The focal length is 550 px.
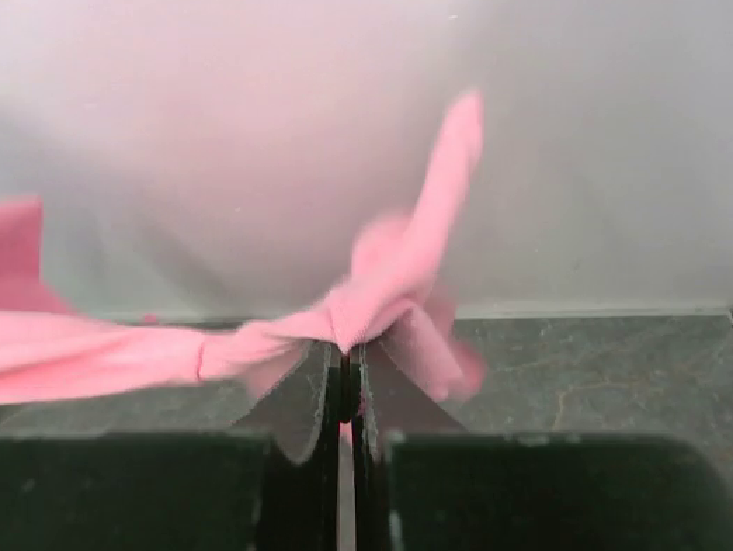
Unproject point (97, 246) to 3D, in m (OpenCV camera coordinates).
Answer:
(-0.328, -0.035, 0.660)

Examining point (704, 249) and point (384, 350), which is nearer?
point (384, 350)

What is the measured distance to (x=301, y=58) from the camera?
0.44 metres

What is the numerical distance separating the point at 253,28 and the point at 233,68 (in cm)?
4.2

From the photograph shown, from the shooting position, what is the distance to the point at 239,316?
0.76 metres

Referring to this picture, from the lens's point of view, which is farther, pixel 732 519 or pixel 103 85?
pixel 103 85

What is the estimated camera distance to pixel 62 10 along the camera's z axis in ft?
1.37

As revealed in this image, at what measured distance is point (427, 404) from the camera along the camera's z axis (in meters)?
0.09

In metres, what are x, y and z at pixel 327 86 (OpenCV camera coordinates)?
(-0.033, -0.161, 0.461)

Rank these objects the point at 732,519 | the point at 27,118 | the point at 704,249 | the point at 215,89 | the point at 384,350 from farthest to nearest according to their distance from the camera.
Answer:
the point at 704,249
the point at 27,118
the point at 215,89
the point at 384,350
the point at 732,519

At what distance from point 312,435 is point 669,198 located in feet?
1.85

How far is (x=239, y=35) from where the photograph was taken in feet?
1.40

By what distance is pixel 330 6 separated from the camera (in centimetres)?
40.4

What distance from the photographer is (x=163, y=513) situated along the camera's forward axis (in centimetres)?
3.2

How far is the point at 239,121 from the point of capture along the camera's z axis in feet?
1.63

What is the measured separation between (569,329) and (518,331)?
60mm

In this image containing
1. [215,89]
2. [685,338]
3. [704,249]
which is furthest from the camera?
[685,338]

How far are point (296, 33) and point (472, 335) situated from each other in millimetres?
420

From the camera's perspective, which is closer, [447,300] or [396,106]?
[396,106]

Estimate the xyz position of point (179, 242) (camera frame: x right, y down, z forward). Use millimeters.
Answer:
(-221, -39, 643)

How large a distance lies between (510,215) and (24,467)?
22.50 inches

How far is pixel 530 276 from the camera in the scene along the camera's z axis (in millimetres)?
652

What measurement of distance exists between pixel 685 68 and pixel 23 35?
1.765 ft
